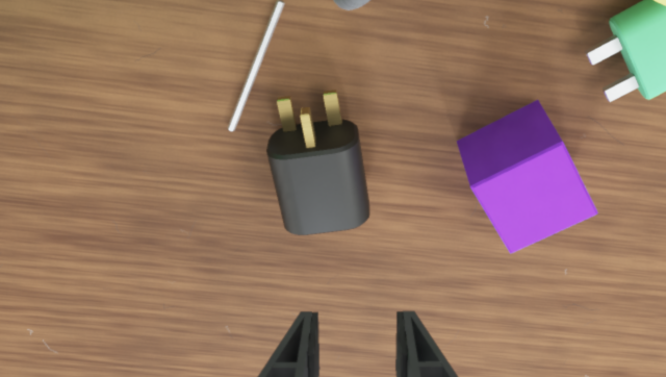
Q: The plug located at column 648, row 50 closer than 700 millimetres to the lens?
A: yes
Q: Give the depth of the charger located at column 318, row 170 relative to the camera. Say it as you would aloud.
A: three hundred nine millimetres
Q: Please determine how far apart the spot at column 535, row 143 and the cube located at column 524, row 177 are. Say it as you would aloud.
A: sixteen millimetres
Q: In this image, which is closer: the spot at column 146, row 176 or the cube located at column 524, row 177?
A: the cube located at column 524, row 177
